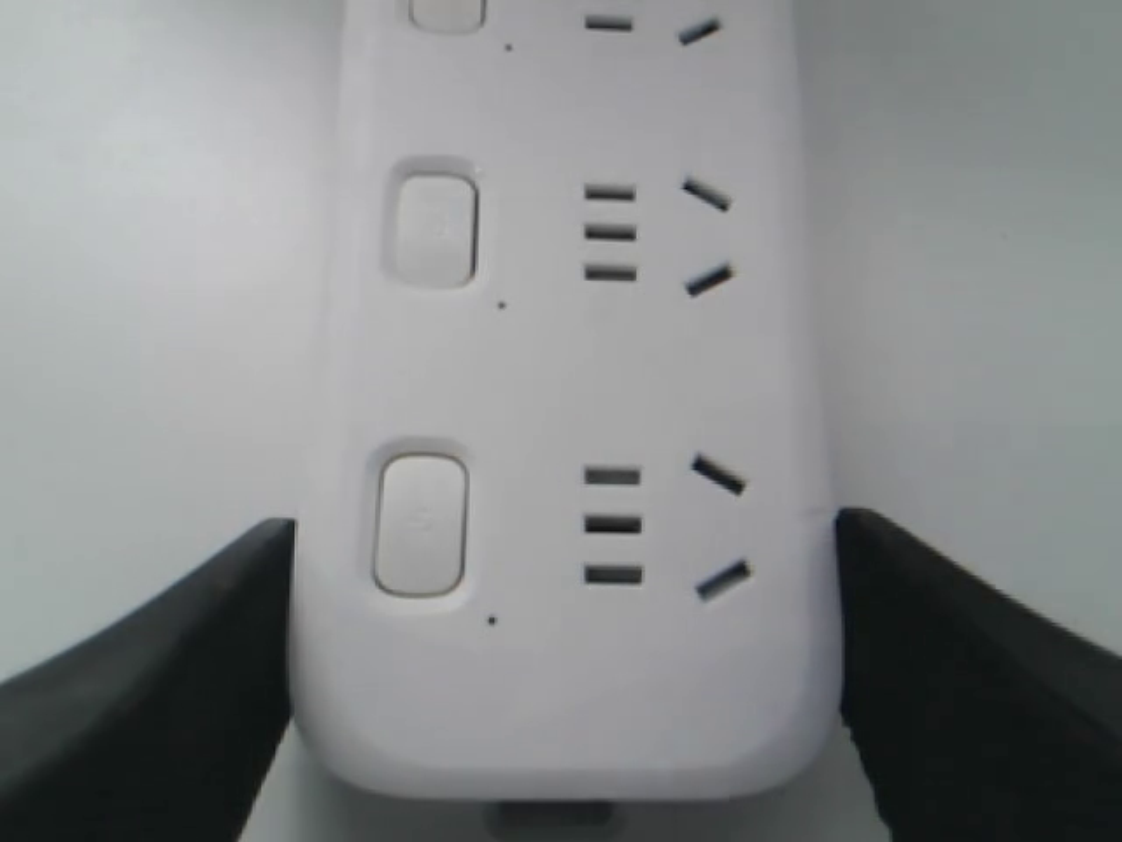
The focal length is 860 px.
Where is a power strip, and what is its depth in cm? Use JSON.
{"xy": [561, 667], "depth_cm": 9.7}
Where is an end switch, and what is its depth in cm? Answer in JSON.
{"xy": [423, 520], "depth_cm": 10.1}
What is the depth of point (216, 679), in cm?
8.9
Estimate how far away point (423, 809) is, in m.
0.120
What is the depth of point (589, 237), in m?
0.113
